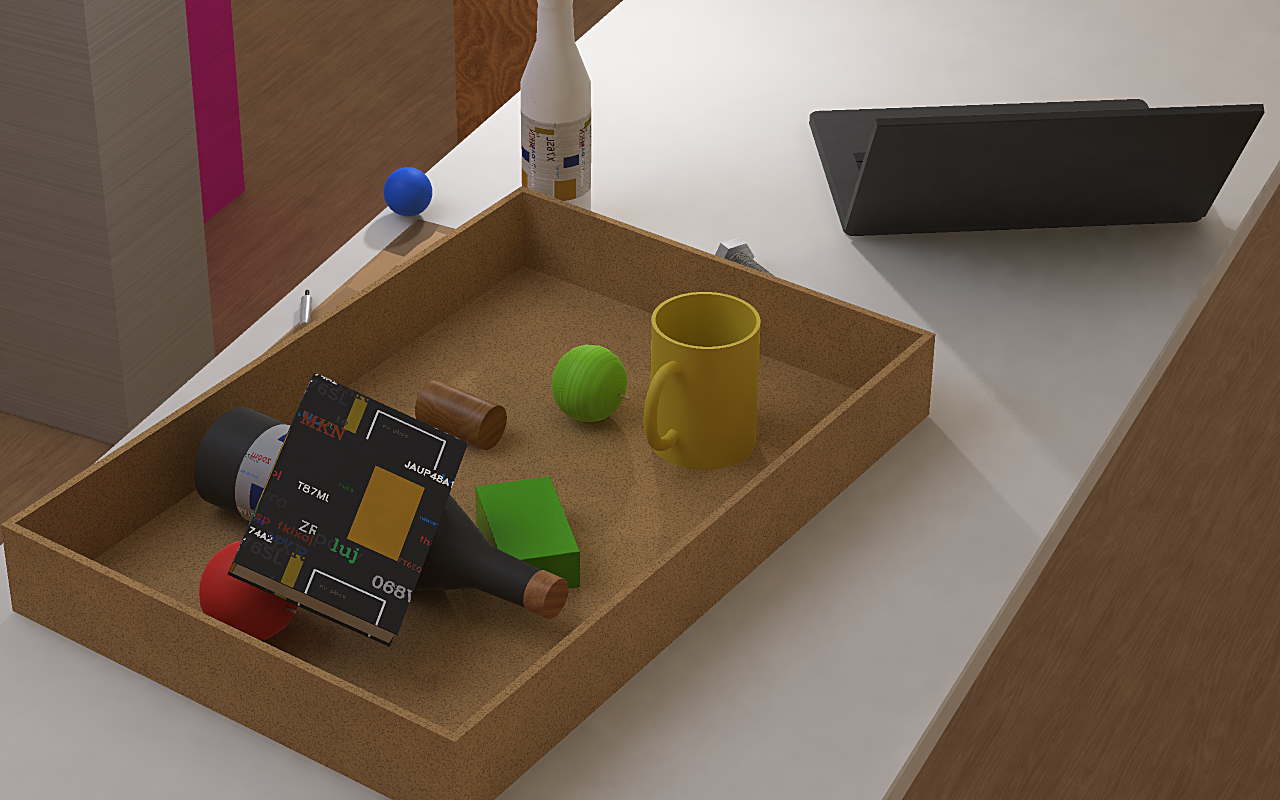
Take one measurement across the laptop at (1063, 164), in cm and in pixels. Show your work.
Physical size ≈ 37.0 cm
Opposite edges: (825, 173), (1238, 158)
Size in pixels = √((1238 − 825)² + (173 − 158)²) = 413 px
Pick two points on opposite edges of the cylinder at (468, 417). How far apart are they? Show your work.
Physical size ≈ 7.1 cm
Opposite edges: (418, 397), (503, 432)
Size in pixels = √((503 − 418)² + (432 − 397)²) = 92 px
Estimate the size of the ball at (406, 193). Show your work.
Physical size ≈ 4.2 cm
Opposite edges: (391, 209), (424, 175)
Size in pixels = √((424 − 391)² + (209 − 175)²) = 47 px
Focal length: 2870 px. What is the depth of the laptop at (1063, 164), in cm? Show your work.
Distance = focal length × physical size ÷ size in pixels = 2870 × 37.0 ÷ 413 = 257.1 cm
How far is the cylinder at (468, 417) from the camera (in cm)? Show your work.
Distance = focal length × physical size ÷ size in pixels = 2870 × 7.1 ÷ 92 = 221.5 cm
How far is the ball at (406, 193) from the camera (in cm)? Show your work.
Distance = focal length × physical size ÷ size in pixels = 2870 × 4.2 ÷ 47 = 256.5 cm
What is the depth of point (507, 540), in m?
2.05
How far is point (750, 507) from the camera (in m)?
2.04
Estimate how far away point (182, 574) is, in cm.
206.4
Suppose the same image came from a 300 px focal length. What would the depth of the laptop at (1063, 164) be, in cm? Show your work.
Distance = focal length × physical size ÷ size in pixels = 300 × 37.0 ÷ 413 = 26.9 cm
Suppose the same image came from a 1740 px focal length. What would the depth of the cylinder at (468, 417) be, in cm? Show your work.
Distance = focal length × physical size ÷ size in pixels = 1740 × 7.1 ÷ 92 = 134.3 cm
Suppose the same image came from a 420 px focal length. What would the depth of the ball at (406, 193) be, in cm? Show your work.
Distance = focal length × physical size ÷ size in pixels = 420 × 4.2 ÷ 47 = 37.5 cm
